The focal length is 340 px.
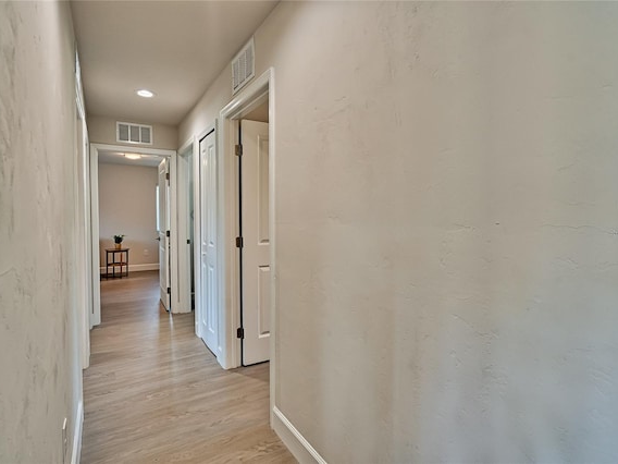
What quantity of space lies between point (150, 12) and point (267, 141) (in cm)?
123

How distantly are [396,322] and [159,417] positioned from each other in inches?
72.3

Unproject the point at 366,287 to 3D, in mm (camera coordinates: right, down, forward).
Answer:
(225, 219, 1373)

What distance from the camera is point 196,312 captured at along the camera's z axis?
12.2ft

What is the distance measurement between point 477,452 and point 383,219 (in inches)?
29.7

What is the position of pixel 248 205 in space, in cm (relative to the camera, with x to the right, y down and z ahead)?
(-51, -22, 286)

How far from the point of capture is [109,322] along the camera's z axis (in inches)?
159

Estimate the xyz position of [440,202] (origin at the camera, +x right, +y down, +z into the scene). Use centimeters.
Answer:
(40, -9, 107)

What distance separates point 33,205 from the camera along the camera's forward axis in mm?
884

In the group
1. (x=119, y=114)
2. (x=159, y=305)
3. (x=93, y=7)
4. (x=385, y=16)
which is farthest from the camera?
(x=159, y=305)

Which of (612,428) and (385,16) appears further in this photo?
(385,16)

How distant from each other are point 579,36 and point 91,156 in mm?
4370

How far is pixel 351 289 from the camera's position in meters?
1.45

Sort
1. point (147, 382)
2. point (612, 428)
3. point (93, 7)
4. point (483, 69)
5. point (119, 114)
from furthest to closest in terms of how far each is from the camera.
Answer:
point (119, 114) > point (147, 382) > point (93, 7) > point (483, 69) > point (612, 428)

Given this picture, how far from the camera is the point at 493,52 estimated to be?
0.92 m

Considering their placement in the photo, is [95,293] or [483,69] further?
[95,293]

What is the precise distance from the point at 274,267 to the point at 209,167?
1547 mm

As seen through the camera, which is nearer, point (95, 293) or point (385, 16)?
point (385, 16)

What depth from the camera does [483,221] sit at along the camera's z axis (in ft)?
3.11

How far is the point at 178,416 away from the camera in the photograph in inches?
87.3

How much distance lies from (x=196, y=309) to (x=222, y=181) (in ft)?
5.41

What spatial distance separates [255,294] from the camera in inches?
115

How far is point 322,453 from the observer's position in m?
1.67
